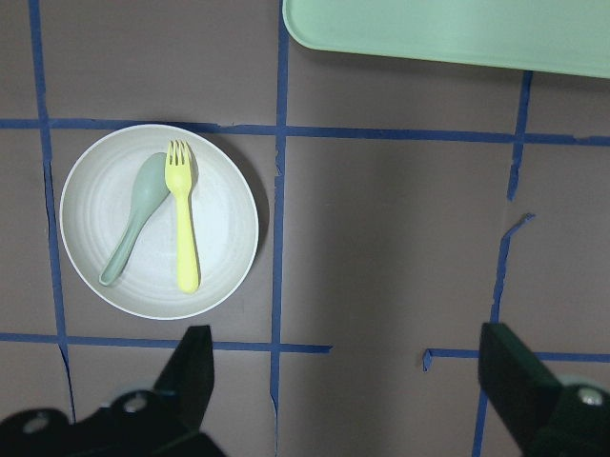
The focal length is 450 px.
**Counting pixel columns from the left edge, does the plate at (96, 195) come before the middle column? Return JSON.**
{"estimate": "yes"}

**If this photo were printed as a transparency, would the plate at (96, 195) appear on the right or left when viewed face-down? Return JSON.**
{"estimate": "right"}

